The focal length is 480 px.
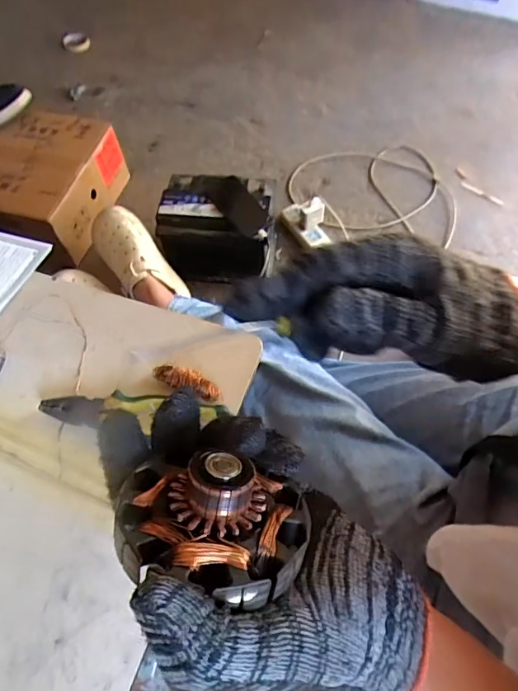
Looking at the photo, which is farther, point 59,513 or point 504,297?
point 59,513

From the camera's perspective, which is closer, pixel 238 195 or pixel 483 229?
pixel 238 195

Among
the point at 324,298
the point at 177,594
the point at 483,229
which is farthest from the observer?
the point at 483,229

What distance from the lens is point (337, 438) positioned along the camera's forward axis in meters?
0.522

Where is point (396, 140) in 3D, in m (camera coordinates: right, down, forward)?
(0.371, -0.553, 1.289)

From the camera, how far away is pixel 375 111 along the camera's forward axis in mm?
1381

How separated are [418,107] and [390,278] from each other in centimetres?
139.2

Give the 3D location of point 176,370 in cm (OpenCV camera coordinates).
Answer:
(-8.8, 2.7, 50.8)

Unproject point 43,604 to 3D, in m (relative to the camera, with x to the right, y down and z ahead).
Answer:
(-0.194, 0.233, 0.430)

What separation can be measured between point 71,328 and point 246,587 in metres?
0.446

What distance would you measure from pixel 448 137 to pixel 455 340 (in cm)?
127.1

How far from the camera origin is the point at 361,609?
0.189m

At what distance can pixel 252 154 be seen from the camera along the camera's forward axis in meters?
1.290

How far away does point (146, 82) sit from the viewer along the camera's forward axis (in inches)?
54.84

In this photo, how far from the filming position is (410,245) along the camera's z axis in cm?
22.6

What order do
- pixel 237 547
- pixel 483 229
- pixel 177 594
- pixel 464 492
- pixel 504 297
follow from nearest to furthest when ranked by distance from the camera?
pixel 177 594, pixel 237 547, pixel 504 297, pixel 464 492, pixel 483 229

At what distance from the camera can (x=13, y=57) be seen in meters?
1.551

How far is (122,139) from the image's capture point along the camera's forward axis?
1.313m

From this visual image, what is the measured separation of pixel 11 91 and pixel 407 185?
97.6cm

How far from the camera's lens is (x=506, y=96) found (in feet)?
4.285

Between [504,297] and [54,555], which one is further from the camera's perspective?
[54,555]

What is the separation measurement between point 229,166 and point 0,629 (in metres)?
1.157

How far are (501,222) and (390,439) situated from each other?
2.744ft
